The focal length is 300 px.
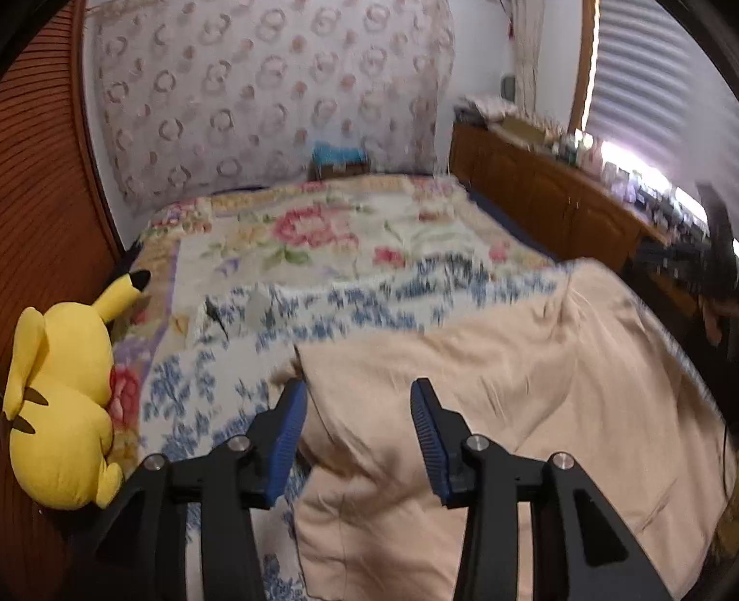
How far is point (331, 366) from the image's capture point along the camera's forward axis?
0.189 metres

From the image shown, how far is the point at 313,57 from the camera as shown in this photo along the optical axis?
1.325 m

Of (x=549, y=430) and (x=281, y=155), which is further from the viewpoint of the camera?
(x=281, y=155)

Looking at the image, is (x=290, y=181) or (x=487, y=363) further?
(x=290, y=181)

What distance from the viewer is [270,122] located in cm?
151.3

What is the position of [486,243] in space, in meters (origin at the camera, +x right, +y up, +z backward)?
(0.410, 0.200, -0.971)

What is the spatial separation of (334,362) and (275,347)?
0.267 feet

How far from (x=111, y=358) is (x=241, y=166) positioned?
160.3 cm

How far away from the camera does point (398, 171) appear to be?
6.581 ft

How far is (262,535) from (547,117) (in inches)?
91.54

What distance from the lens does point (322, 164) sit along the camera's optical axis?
169.3cm

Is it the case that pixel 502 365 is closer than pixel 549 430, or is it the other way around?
pixel 549 430

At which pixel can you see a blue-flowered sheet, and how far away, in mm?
(315,308), 654 mm

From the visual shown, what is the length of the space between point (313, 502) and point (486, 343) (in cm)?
20.5

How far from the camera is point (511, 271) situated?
855 mm

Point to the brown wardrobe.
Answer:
(30, 182)

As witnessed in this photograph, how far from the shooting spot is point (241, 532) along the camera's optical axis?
0.044 meters

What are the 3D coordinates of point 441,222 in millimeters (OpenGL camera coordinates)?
(267, 291, -1058)

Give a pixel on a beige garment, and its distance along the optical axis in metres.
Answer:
[499,399], 0.220 metres

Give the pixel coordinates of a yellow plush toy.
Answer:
(59, 395)

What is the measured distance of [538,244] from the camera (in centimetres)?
102.3
